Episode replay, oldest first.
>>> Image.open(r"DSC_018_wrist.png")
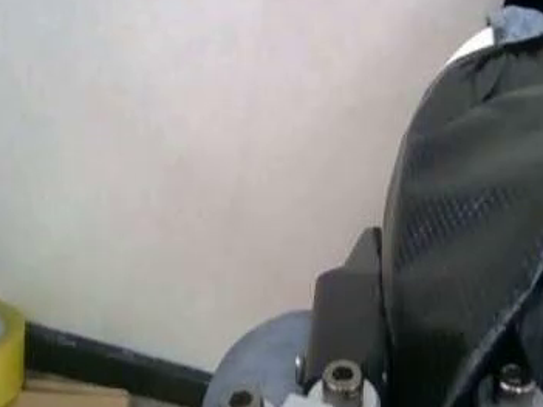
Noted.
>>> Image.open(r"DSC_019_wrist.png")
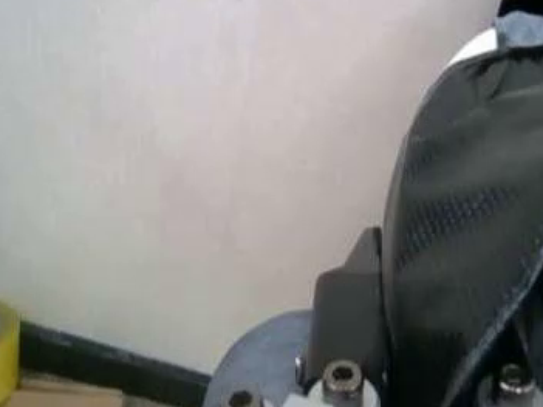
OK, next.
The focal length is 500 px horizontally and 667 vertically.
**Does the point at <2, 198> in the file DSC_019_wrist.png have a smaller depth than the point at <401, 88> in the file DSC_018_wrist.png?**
No.

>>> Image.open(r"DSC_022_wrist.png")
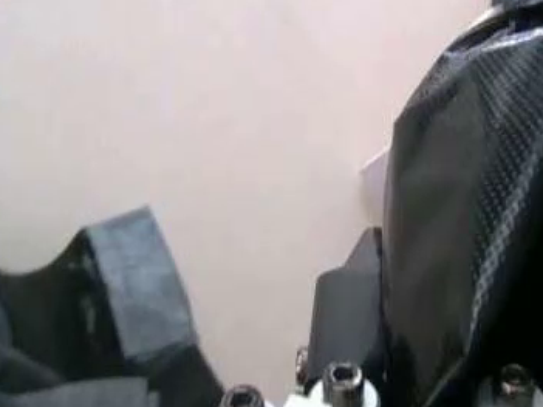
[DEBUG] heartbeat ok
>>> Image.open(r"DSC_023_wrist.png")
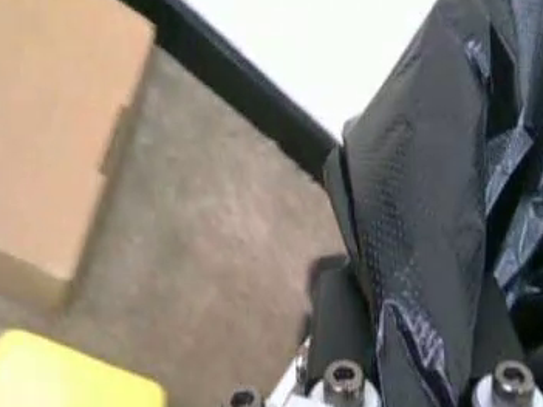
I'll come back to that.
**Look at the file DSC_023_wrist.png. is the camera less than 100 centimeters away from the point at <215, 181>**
Yes.

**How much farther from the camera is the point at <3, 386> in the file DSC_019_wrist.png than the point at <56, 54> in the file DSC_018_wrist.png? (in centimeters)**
8.2 centimeters.

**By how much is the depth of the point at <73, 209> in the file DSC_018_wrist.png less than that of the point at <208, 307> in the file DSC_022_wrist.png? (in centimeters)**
9.1 centimeters.

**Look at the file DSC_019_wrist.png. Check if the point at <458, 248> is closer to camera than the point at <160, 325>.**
Yes.

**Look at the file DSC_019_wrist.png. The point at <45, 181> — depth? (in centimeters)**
Approximately 46.0 centimeters.

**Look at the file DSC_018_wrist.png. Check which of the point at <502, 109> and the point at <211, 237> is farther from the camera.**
The point at <211, 237>.

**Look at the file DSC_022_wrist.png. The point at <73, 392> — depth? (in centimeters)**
Approximately 35.6 centimeters.

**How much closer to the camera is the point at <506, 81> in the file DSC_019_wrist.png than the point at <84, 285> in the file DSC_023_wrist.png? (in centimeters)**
29.6 centimeters.

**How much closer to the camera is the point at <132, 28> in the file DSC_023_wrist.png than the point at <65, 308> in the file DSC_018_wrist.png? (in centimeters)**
9.4 centimeters.

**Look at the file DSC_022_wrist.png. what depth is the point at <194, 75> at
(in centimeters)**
Approximately 66.8 centimeters.

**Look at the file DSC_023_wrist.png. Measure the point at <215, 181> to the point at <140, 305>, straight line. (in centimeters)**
Approximately 11.6 centimeters.

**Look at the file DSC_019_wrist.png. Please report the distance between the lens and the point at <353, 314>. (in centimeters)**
Approximately 10.2 centimeters.

